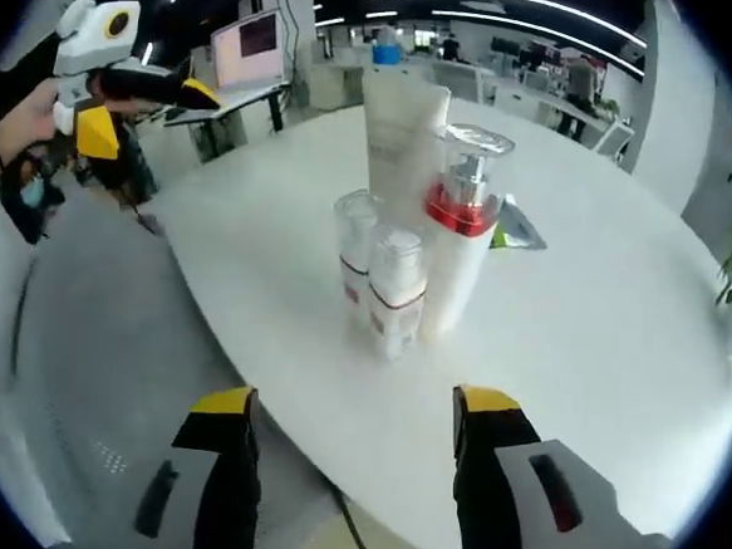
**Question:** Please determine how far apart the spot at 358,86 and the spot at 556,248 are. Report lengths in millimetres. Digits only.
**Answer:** 3612

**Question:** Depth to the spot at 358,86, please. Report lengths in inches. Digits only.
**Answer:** 114.3

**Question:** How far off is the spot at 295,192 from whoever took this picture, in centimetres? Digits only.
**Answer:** 39.3

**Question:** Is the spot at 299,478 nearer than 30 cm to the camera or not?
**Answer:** Yes

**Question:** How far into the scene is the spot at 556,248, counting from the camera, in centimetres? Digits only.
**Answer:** 29.6

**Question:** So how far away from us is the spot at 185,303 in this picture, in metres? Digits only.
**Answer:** 0.263

